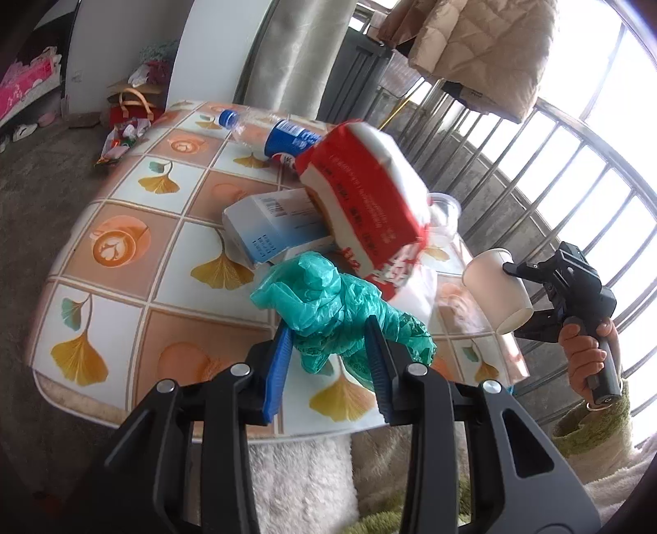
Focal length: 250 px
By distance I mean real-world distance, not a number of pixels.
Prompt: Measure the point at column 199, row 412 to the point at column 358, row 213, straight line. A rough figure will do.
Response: Around 0.16 m.

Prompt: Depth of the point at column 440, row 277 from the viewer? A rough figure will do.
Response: Around 0.33 m.

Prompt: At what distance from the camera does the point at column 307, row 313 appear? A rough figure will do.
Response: Around 0.11 m.

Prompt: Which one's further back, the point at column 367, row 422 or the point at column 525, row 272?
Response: The point at column 525, row 272.

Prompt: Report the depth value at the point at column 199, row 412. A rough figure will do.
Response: Around 0.06 m.

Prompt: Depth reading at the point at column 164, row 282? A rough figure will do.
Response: Around 0.17 m.

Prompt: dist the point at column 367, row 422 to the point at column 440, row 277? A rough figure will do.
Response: Around 0.23 m.

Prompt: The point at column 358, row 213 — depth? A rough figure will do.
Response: Around 0.19 m.

